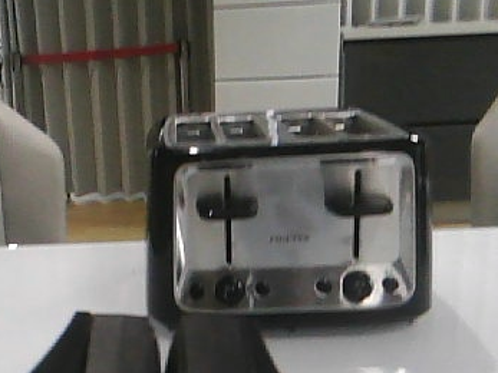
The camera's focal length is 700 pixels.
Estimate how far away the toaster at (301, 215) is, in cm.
62.0
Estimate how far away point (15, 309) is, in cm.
73.2
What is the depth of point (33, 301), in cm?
75.2
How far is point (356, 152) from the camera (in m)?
0.612
